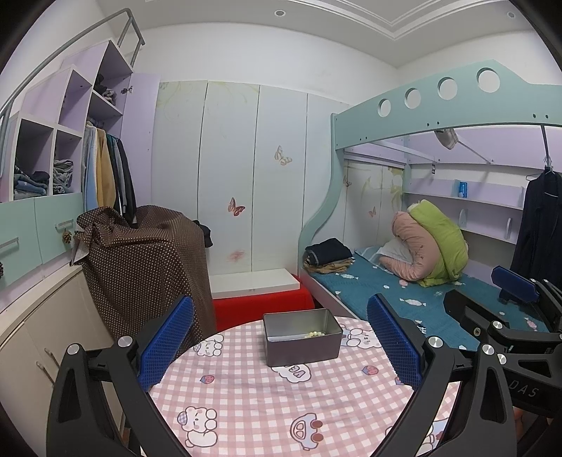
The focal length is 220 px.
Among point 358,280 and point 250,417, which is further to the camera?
point 358,280

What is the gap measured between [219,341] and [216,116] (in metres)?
1.487

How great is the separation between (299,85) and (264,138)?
59.6 centimetres

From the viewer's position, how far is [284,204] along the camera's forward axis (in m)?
1.667

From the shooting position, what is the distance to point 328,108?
1609 millimetres

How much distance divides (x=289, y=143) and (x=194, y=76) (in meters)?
0.958

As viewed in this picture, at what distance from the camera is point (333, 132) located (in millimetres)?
1642

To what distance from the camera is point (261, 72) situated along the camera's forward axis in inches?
54.75

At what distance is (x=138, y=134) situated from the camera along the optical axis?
1151mm

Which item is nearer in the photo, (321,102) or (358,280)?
(358,280)

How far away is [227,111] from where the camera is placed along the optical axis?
54.59 inches

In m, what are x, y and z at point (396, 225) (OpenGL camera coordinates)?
(0.914, 0.078, -1.566)

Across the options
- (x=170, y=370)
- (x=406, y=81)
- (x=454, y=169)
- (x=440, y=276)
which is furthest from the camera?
(x=406, y=81)

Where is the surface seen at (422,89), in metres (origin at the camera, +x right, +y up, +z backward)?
(0.705, 0.731, -0.734)

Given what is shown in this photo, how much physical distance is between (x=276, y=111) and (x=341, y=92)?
0.688 m

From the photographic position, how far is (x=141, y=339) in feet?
0.230

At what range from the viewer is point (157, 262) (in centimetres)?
72.2
